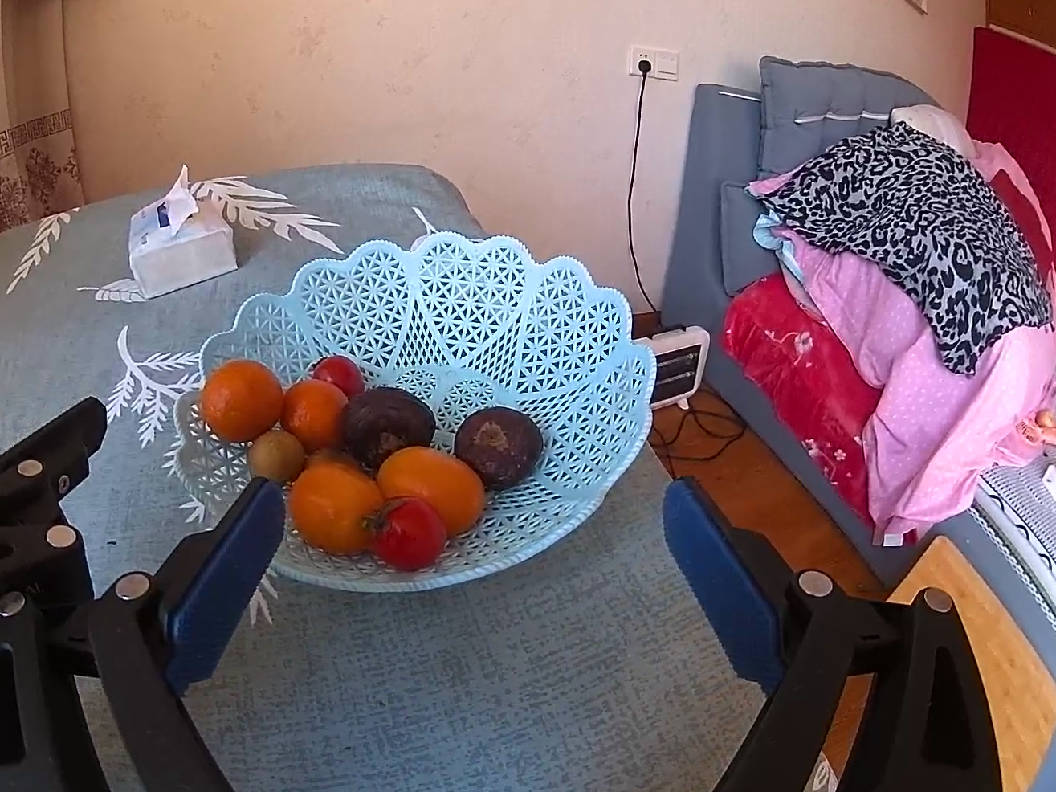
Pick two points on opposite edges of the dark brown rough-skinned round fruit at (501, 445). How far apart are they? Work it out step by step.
True span ≈ 3.8 cm
Edge pixels: (472, 414), (529, 474)
Span in the image = √((529 − 472)² + (474 − 414)²) = 83 px
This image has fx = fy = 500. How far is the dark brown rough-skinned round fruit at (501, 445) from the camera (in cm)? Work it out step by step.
Depth = focal length × true span ÷ span in the image = 500 × 3.8 ÷ 83 = 22.9 cm
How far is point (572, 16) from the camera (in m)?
1.053
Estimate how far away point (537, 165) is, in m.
1.264
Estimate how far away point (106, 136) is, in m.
0.888
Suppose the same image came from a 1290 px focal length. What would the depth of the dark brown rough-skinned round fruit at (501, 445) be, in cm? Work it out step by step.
Depth = focal length × true span ÷ span in the image = 1290 × 3.8 ÷ 83 = 59.1 cm
